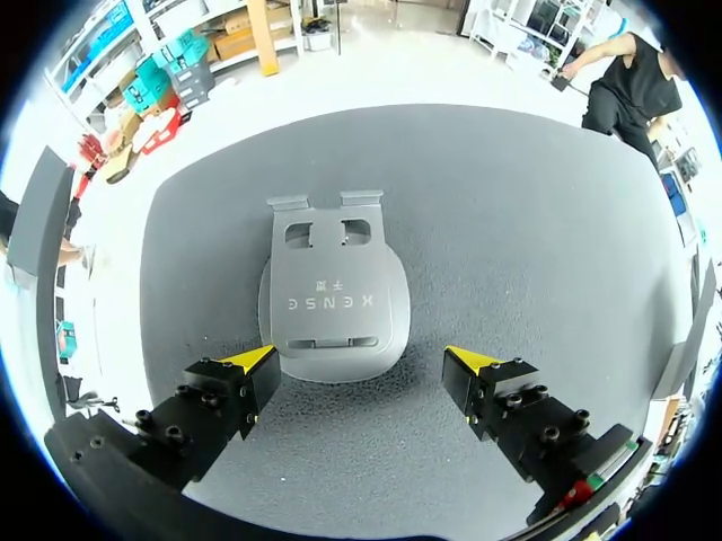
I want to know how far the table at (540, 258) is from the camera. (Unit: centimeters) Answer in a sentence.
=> The table at (540, 258) appears at a camera distance of 13.6cm.
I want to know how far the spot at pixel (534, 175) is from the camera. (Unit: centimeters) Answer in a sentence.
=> The spot at pixel (534, 175) appears at a camera distance of 15.7cm.
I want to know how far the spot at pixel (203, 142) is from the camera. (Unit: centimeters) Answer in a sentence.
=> The spot at pixel (203, 142) appears at a camera distance of 110.6cm.
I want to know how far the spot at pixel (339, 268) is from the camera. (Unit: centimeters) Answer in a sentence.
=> The spot at pixel (339, 268) appears at a camera distance of 11.5cm.
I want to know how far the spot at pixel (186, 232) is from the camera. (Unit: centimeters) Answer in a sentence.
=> The spot at pixel (186, 232) appears at a camera distance of 13.6cm.
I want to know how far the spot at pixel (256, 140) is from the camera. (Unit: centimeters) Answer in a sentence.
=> The spot at pixel (256, 140) appears at a camera distance of 15.7cm.
